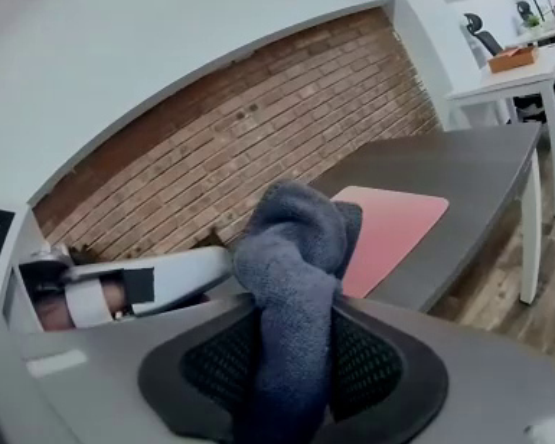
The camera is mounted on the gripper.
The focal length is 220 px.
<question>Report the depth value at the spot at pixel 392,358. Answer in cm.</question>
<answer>Maybe 6.0 cm.</answer>
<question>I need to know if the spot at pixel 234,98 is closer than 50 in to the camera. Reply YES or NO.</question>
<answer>YES.</answer>
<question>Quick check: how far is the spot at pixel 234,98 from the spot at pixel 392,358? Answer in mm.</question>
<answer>About 1025 mm, straight-line.</answer>
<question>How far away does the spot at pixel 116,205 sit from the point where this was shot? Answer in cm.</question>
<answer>The camera is 86.9 cm from the spot at pixel 116,205.</answer>
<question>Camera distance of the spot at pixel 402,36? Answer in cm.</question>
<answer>Its depth is about 91.3 cm.</answer>
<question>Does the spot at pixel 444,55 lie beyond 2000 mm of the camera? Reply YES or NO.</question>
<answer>NO.</answer>
